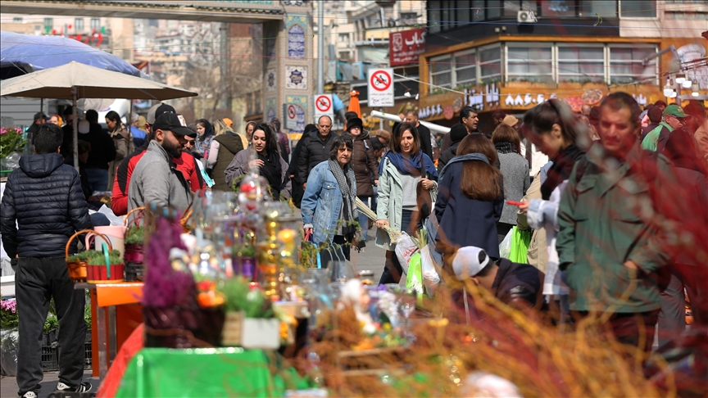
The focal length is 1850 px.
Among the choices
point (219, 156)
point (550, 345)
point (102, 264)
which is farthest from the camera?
point (219, 156)

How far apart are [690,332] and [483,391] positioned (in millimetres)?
845

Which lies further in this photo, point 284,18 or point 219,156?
point 284,18

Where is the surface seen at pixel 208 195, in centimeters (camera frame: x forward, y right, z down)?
(934, -73, -2)

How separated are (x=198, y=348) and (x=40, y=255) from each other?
5586 mm

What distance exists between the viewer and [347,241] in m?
17.8

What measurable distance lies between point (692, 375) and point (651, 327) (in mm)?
2021

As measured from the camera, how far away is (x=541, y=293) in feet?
31.2

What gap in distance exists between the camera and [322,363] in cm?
695

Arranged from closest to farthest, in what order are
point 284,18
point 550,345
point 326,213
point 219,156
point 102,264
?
1. point 550,345
2. point 102,264
3. point 326,213
4. point 219,156
5. point 284,18

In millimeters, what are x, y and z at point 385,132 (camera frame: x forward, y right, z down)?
(34781, 593, -1255)

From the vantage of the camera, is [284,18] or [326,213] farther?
[284,18]

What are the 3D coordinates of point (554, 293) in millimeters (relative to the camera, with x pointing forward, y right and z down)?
(8742, 947, 447)

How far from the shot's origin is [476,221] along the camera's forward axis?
43.7 ft

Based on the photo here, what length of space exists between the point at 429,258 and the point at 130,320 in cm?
507

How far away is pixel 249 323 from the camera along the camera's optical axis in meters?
6.87

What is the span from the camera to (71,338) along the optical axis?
1281 cm

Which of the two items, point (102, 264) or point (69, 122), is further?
point (69, 122)

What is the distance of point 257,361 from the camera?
23.5 feet

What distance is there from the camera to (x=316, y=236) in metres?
17.2

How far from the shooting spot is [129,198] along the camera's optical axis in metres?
12.6

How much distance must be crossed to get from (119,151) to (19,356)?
15.8m

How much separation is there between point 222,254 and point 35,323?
16.5 feet
